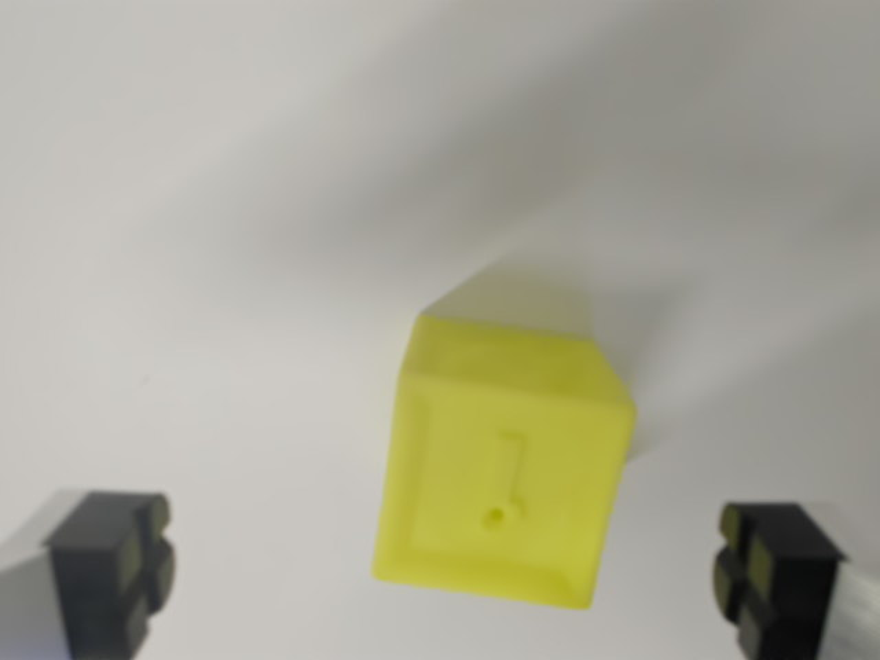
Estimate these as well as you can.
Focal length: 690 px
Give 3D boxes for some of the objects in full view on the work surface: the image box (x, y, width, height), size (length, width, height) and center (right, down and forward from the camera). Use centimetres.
1. yellow cube: [374, 316, 261, 292]; [5.3, 5.3, 5.7]; [1.4, 3.0, 18.8] cm

